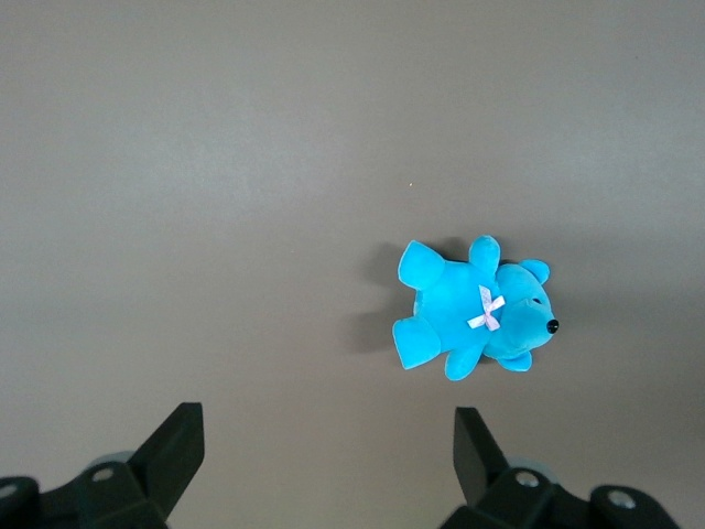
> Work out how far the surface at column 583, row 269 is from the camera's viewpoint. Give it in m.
0.52
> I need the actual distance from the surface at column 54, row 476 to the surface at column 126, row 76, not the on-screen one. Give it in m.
0.58
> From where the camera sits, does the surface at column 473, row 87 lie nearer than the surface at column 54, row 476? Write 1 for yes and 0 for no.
1
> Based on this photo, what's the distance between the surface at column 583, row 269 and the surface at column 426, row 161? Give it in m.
0.23
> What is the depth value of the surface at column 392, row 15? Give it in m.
0.48
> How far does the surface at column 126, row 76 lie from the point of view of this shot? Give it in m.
0.51
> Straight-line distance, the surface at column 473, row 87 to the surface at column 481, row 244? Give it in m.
0.18
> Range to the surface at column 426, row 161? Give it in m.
0.51
